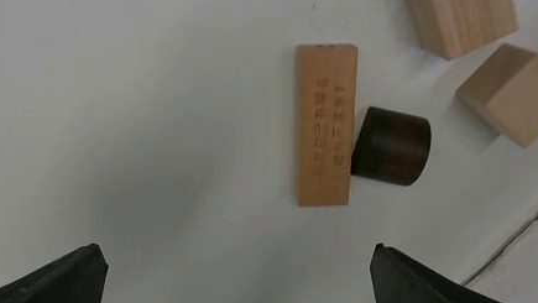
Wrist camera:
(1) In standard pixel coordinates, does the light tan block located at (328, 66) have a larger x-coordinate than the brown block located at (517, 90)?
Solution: no
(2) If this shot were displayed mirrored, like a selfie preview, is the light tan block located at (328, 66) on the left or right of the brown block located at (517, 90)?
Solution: right
